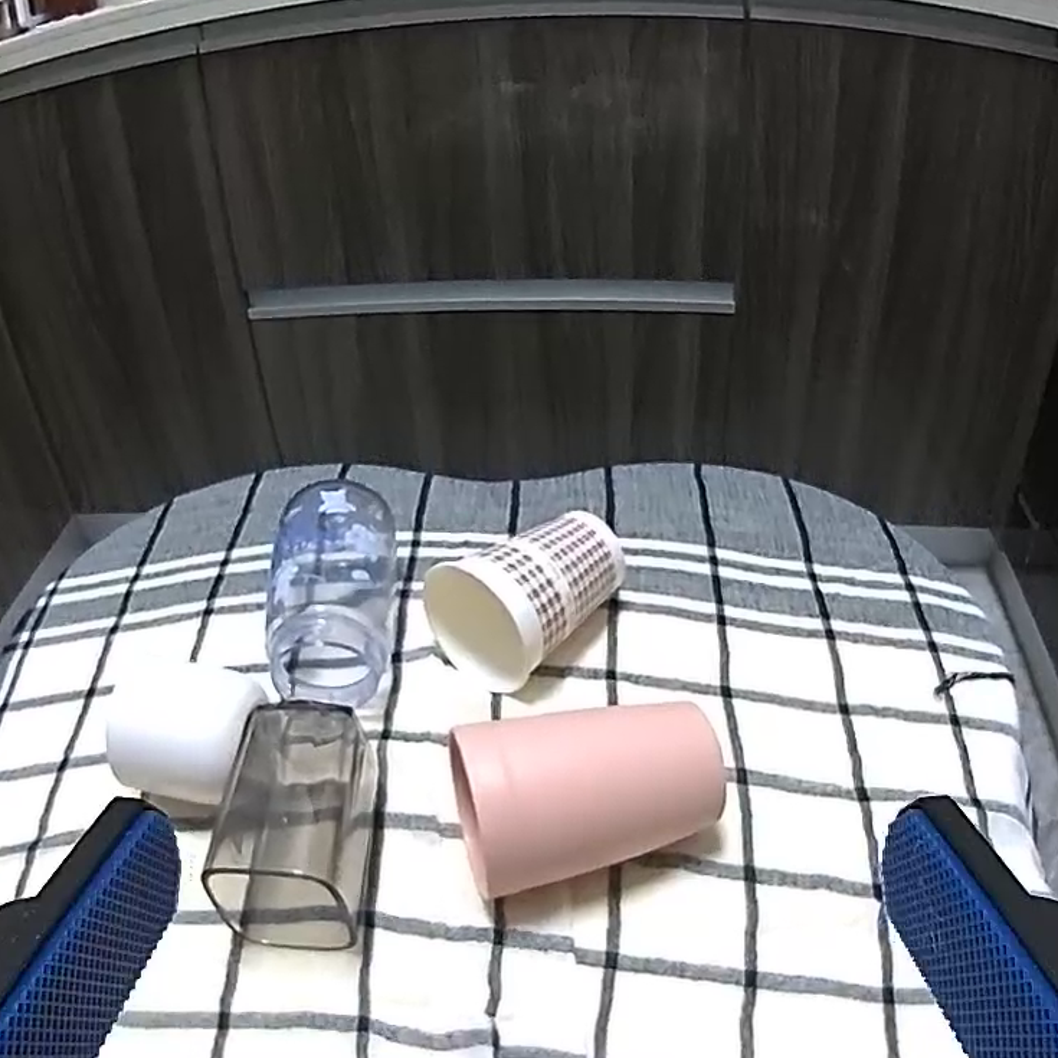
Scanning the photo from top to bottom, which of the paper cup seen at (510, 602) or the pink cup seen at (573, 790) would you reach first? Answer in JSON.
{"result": "the paper cup"}
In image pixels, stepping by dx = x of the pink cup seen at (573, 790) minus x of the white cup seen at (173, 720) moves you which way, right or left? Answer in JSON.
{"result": "right"}
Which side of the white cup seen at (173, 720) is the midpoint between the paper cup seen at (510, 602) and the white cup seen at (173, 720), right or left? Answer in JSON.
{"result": "right"}
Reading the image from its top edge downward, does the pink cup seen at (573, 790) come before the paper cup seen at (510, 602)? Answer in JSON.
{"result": "no"}
